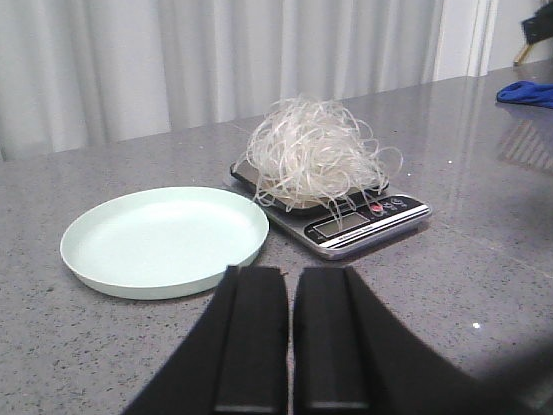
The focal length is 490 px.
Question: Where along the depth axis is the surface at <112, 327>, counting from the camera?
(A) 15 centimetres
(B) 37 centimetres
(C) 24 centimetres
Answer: B

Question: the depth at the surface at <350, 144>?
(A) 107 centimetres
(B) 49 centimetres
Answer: B

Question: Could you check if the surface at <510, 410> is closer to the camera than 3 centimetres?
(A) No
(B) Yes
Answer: A

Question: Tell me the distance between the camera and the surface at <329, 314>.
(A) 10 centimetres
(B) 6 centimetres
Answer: A

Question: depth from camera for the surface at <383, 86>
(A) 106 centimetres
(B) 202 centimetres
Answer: A

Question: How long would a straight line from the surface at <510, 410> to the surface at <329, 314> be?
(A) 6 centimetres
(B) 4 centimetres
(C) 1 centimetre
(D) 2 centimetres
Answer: B

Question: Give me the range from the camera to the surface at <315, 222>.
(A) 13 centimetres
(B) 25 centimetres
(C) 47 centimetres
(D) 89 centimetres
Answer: C

